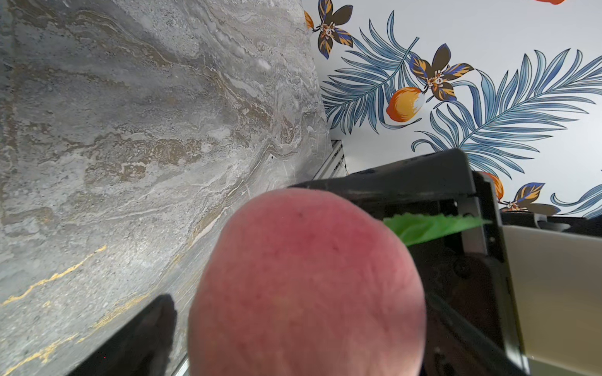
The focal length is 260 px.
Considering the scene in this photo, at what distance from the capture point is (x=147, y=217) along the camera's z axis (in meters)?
0.256

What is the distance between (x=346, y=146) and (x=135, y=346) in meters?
0.687

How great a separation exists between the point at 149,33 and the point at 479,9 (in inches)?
22.10

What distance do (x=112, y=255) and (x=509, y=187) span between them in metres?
0.734

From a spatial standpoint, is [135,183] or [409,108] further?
[409,108]

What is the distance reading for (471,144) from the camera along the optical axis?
58.4 centimetres

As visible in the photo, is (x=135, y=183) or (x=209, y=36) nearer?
(x=135, y=183)

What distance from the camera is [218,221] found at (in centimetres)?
33.5

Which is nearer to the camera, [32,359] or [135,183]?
[32,359]

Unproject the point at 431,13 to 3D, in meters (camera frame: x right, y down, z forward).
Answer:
(0.263, -0.330, 0.498)

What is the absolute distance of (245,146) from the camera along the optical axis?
1.239 feet

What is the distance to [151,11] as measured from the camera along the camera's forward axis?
0.812 ft

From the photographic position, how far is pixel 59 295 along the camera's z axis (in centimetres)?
20.1

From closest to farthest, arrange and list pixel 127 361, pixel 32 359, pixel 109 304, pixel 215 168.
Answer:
1. pixel 127 361
2. pixel 32 359
3. pixel 109 304
4. pixel 215 168

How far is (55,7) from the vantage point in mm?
184

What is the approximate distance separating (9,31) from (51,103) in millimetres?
47

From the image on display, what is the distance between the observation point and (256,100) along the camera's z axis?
0.398m

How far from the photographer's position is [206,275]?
74 millimetres

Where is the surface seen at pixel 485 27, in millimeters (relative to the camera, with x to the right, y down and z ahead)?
(351, -287, 474)

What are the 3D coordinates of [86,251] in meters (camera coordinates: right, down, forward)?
(-0.174, 0.047, 0.214)

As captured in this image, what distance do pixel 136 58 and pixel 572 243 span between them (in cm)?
32.9

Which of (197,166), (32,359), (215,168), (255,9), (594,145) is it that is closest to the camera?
(32,359)

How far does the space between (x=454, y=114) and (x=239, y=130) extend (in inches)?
18.93
